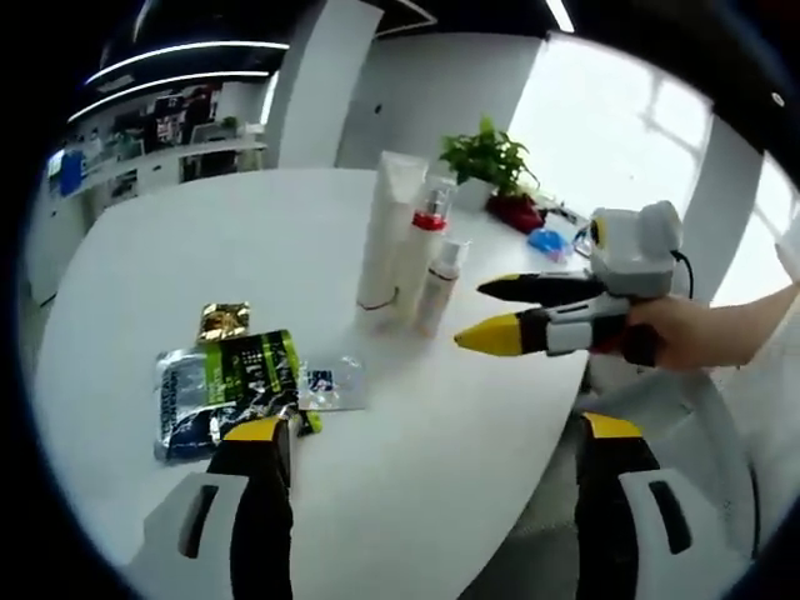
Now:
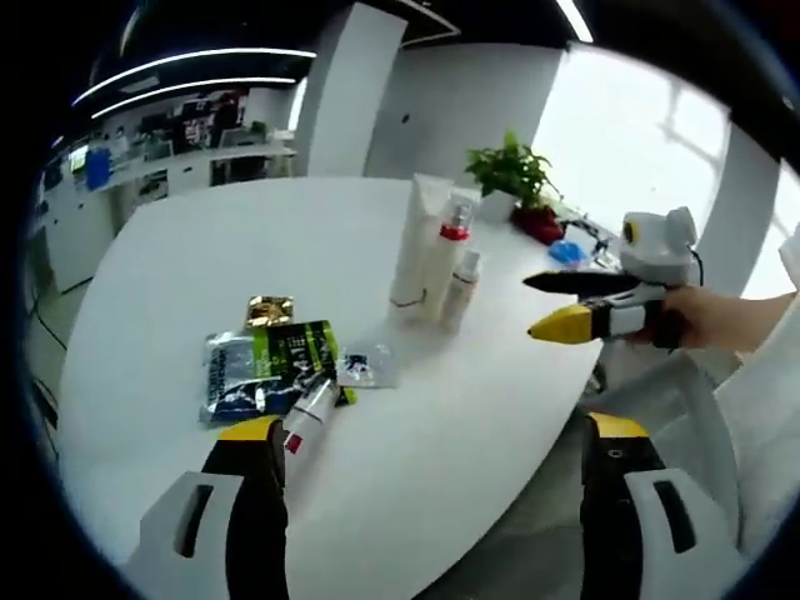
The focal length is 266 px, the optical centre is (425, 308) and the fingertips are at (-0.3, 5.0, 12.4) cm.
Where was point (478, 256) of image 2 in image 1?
[457, 248]
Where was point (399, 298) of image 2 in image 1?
[367, 299]
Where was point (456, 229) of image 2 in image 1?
[432, 217]
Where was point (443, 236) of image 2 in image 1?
[416, 226]
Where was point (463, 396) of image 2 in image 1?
[445, 413]
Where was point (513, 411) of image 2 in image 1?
[502, 425]
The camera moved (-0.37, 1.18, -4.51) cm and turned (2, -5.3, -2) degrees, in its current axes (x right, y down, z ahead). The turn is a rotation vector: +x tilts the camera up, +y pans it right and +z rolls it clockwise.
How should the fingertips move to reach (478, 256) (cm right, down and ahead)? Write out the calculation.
In image 1: (457, 248)
Lens distortion: small
Without the rotation = (457, 248) rotated by (-2, 5.3, 2) degrees = (484, 258)
Shift in x = 484 - 478 = 6 px, too small to triangulate
Estimated depth ≈ 29.8 cm
Right of the camera ≈ 6.1 cm
Down from the camera ≈ -5.9 cm
From the fingertips = (right, down, depth) - fingertips = (6.1, -5.9, 29.8) - (-0.3, 5.0, 12.4) = (6.4, -10.9, 17.4) cm
Between the fingers? no
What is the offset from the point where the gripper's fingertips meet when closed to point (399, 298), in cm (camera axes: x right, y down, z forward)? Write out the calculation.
In image 1: (367, 299)
Lens distortion: small
Without the rotation = (367, 299) rotated by (-2, 5.3, 2) degrees = (393, 307)
Shift in y = 307 - 298 = 9 px, too small to triangulate
Estimated depth ≈ 31.7 cm
Right of the camera = (x - centre x) · depth / focal length = (399 - 425) · 31.7 / 266 = -3.1 cm
Down from the camera = (y - centre y) · depth / focal length = (298 - 308) · 31.7 / 266 = -1.2 cm
From the fingertips = (right, down, depth) - fingertips = (-3.1, -1.2, 31.7) - (-0.3, 5.0, 12.4) = (-2.8, -6.2, 19.3) cm
Between the fingers? no
